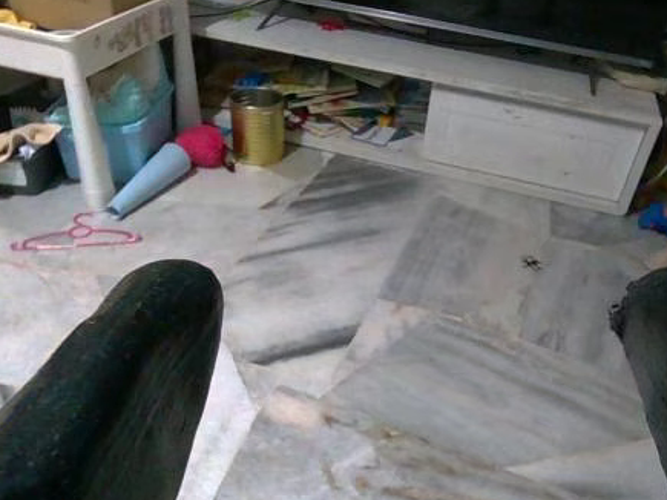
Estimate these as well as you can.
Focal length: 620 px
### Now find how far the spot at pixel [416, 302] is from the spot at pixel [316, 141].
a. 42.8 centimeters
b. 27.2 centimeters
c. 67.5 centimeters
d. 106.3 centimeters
c.

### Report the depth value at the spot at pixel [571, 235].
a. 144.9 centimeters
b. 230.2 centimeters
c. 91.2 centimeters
a.

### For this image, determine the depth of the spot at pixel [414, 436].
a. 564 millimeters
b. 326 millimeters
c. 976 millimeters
c.

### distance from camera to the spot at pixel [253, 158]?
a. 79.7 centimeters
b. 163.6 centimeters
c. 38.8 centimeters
b.

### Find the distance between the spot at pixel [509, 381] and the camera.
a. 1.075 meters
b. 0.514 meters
a.

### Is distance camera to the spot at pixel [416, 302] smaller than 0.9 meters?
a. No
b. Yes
a.

